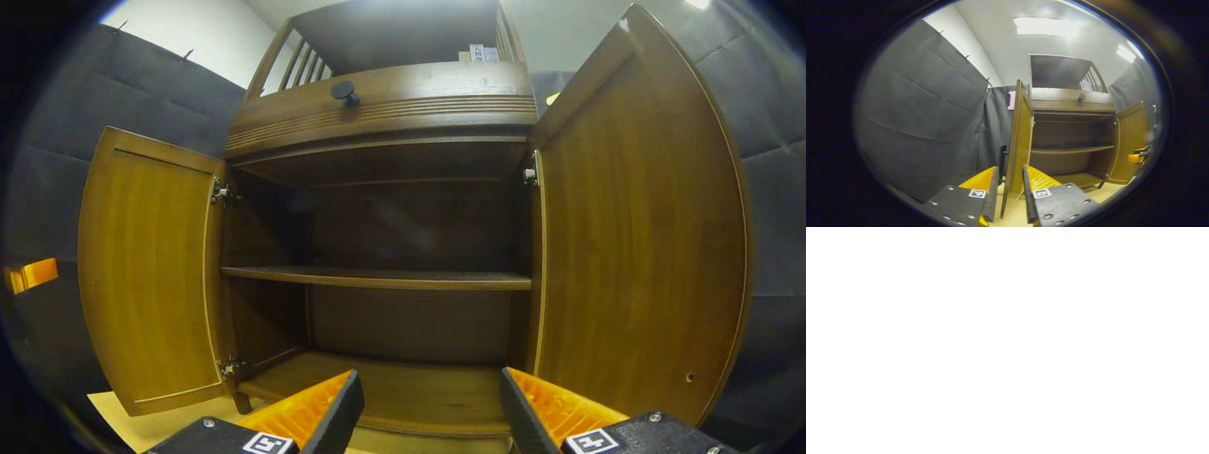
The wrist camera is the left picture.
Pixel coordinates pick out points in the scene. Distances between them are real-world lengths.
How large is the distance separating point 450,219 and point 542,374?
494 millimetres

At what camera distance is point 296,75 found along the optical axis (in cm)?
70.2

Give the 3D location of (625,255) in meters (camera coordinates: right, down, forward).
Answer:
(0.143, 0.019, 0.145)

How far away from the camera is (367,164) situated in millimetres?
527

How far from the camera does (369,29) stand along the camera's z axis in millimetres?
659

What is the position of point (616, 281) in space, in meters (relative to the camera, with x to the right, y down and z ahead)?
(0.145, 0.040, 0.154)

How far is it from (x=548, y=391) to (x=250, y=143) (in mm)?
550

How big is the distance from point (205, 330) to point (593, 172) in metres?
0.606

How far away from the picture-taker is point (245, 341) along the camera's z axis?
49.7 cm

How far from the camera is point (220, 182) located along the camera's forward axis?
0.451 meters

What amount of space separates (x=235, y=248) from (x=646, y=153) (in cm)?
61.8

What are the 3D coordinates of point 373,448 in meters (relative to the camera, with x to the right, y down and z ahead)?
(-0.068, 0.450, 0.372)

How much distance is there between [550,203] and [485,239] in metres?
0.401

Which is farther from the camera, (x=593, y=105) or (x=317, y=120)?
(x=317, y=120)

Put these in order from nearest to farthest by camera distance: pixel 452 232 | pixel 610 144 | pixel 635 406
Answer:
1. pixel 635 406
2. pixel 610 144
3. pixel 452 232

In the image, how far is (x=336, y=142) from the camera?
409mm

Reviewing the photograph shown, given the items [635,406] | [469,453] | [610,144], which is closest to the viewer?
[635,406]

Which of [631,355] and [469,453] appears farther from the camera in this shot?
[469,453]

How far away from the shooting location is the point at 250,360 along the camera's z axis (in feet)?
1.635

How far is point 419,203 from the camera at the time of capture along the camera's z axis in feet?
2.393

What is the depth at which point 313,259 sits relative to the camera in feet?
2.574

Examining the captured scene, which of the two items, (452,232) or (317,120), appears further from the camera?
(452,232)

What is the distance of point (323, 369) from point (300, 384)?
119mm
